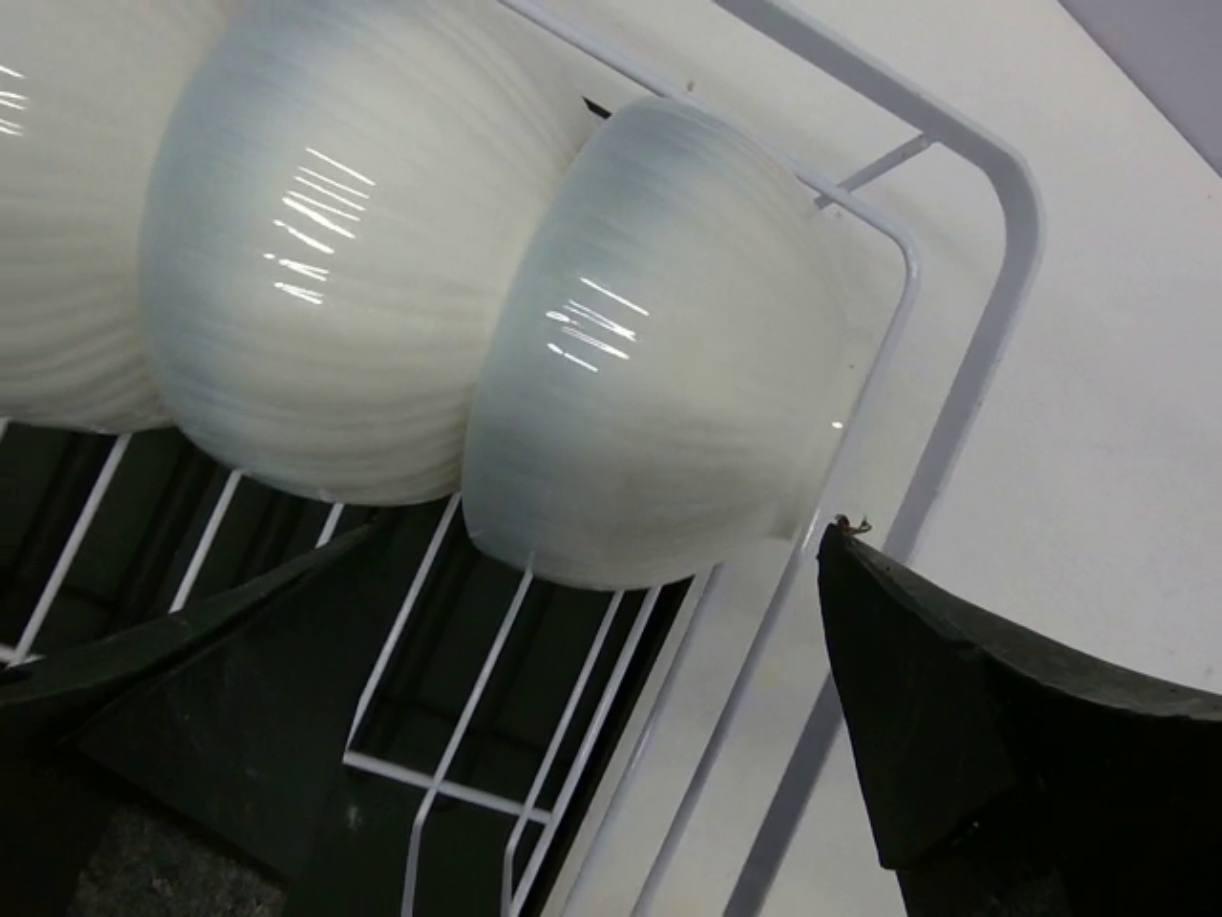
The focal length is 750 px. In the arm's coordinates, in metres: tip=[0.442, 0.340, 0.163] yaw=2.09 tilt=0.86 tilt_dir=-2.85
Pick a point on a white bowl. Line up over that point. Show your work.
White bowl: pixel (367, 153)
Where the gripper would land: (597, 547)
Gap right in the image ≈ -0.041 m
Gap up in the image ≈ 0.069 m
Image right, in the arm's axes = (cos(yaw), sin(yaw)) = (cos(2.09), sin(2.09)) = (-0.496, 0.868)
Image up, in the arm's axes = (-sin(yaw), cos(yaw)) = (-0.868, -0.496)
Move = gap right × image right + gap up × image up = -0.041 × (-0.496, 0.868) + 0.069 × (-0.868, -0.496) = (-0.040, -0.070) m
Target = tip + move = (0.442, 0.340) + (-0.040, -0.070) = (0.402, 0.270) m
Length of the move = √((-0.040)² + (-0.070)²) = 0.081 m
Lined up already (within 0.02 m)? 0.081 ≥ 0.02, so no
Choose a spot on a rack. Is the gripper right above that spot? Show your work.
Rack: pixel (940, 128)
Where the gripper would land: (597, 547)
Gap right in the image ≈ 0.077 m
Gap up in the image ≈ 0.088 m
Image right, in the arm's axes = (cos(yaw), sin(yaw)) = (cos(2.09), sin(2.09)) = (-0.496, 0.868)
Image up, in the arm's axes = (-sin(yaw), cos(yaw)) = (-0.868, -0.496)
Move = gap right × image right + gap up × image up = 0.077 × (-0.496, 0.868) + 0.088 × (-0.868, -0.496) = (-0.115, 0.023) m
Target = tip + move = (0.442, 0.340) + (-0.115, 0.023) = (0.327, 0.363) m
Length of the move = √((-0.115)² + 0.023²) = 0.117 m
Lined up (within 0.02 m)? 0.117 ≥ 0.02, so no
